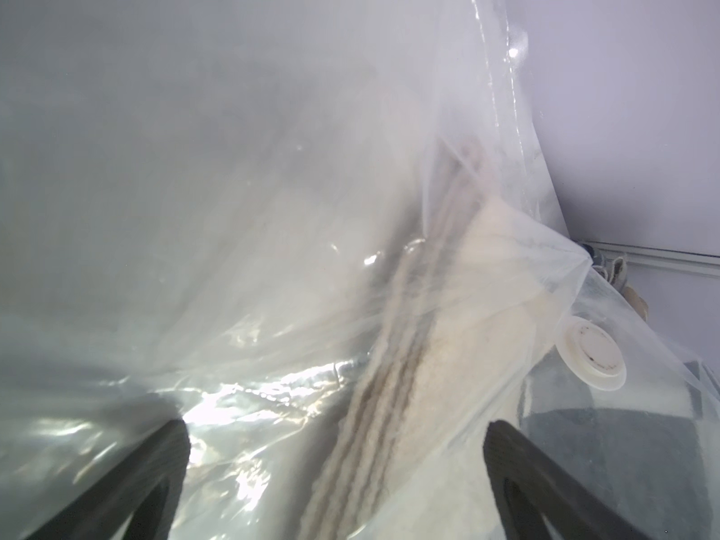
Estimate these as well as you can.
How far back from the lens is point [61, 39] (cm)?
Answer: around 5.6 cm
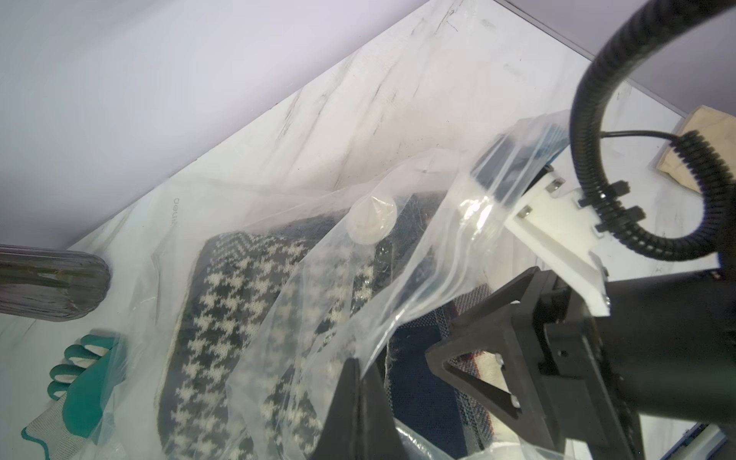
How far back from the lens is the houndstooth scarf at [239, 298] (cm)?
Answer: around 27.4 cm
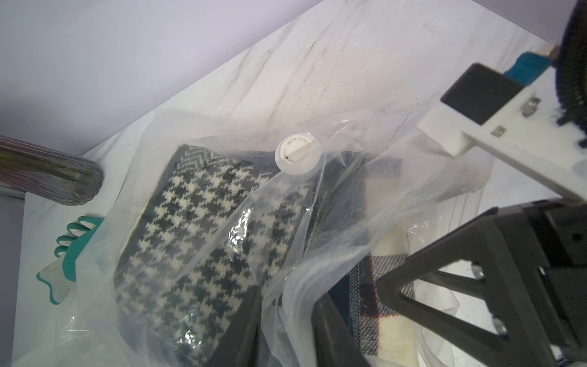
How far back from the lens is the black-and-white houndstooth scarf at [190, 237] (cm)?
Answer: around 23.7 cm
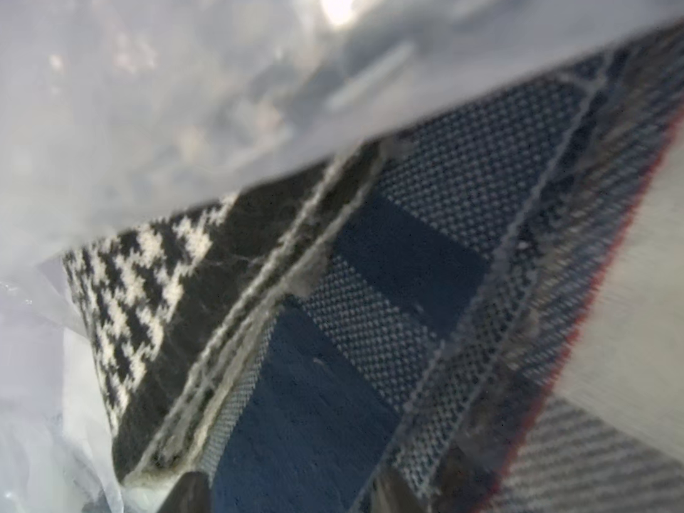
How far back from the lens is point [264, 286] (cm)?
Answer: around 12.1 cm
